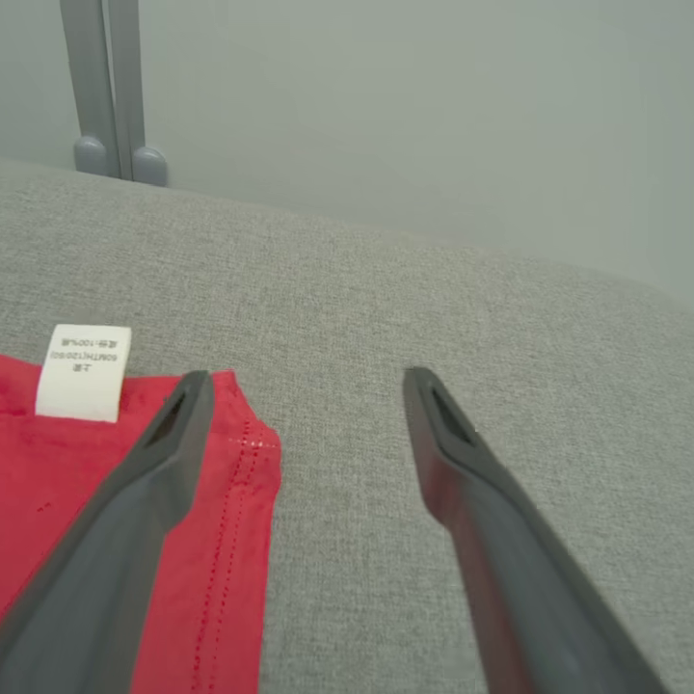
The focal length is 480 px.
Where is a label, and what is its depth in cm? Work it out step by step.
Pixel: (86, 355)
Opposite edges: (76, 417), (89, 325)
Apparent size = √((89 − 76)² + (417 − 325)²) = 93 px
True size ≈ 3.1 cm
Distance = focal length × true size ÷ apparent size = 480 × 3.1 ÷ 93 = 16.0 cm
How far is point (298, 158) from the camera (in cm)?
54.9
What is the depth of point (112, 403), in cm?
15.5
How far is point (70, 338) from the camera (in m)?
0.16
